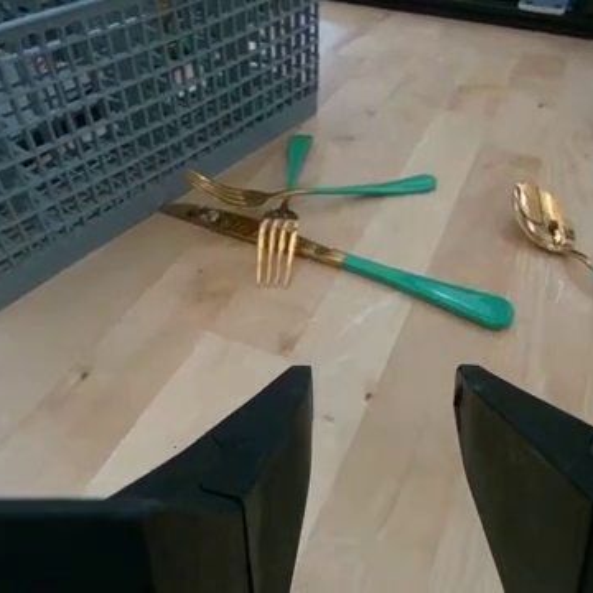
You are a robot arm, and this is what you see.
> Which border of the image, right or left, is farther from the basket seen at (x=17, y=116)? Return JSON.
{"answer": "right"}
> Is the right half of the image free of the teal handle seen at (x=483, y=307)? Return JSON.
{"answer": "no"}
